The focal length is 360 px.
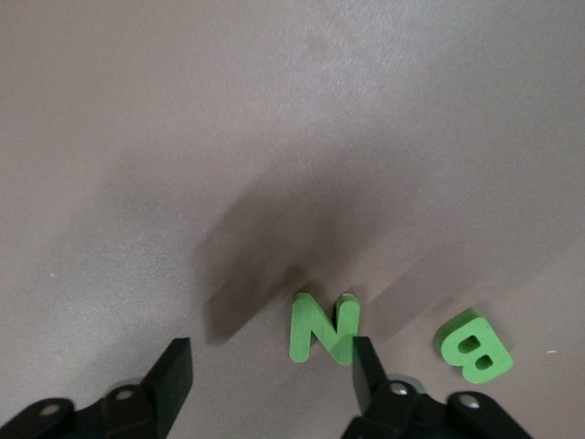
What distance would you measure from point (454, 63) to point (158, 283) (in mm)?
156

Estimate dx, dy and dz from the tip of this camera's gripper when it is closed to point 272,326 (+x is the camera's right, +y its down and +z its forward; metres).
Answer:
(0.001, -0.011, 0.001)

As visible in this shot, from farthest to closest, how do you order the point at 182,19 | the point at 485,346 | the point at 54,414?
the point at 485,346 > the point at 182,19 > the point at 54,414

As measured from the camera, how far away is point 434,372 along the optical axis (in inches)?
6.65

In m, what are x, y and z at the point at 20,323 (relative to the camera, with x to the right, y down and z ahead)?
(-0.130, 0.048, 0.166)

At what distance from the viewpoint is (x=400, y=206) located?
151 mm

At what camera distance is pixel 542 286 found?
0.158 metres

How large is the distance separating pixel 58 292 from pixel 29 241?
2.6 cm

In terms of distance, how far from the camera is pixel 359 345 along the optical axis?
14.1cm

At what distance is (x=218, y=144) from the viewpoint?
147mm

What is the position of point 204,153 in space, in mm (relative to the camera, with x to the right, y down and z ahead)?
(-38, -28, 147)

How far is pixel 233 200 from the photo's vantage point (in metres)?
0.152

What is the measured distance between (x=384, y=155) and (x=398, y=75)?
31mm

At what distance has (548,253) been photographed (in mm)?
155

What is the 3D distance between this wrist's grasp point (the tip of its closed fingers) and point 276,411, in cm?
3.7

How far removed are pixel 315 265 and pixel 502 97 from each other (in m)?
0.103

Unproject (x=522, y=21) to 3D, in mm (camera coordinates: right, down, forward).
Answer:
(87, -77, 134)

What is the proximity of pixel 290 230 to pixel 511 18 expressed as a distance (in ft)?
0.393

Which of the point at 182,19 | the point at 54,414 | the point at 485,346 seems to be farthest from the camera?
the point at 485,346

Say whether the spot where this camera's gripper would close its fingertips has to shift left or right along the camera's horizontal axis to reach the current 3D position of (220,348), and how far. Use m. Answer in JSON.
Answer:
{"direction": "left", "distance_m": 0.024}

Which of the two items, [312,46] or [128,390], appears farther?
[312,46]

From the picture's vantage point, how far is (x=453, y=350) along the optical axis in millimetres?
158

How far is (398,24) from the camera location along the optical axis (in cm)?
13.5

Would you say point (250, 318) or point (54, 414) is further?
point (250, 318)

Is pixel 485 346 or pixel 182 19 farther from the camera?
pixel 485 346

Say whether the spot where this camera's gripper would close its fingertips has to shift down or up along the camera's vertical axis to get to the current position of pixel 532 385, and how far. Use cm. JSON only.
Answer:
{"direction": "down", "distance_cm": 2.0}

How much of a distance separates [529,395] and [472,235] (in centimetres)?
8.9
